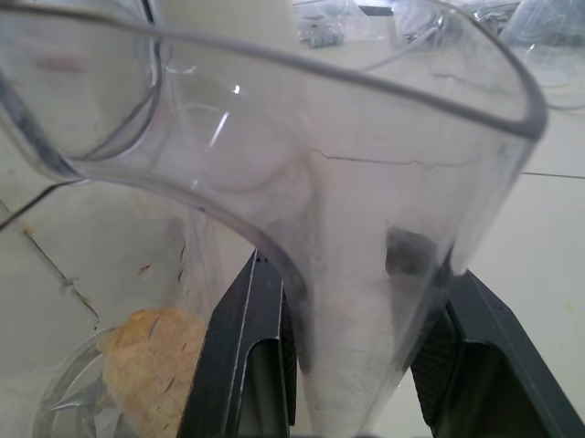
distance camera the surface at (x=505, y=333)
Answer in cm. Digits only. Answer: 6.1
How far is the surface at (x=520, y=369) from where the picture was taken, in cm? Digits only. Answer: 5.6
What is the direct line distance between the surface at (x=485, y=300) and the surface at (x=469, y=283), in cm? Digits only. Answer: 0.6
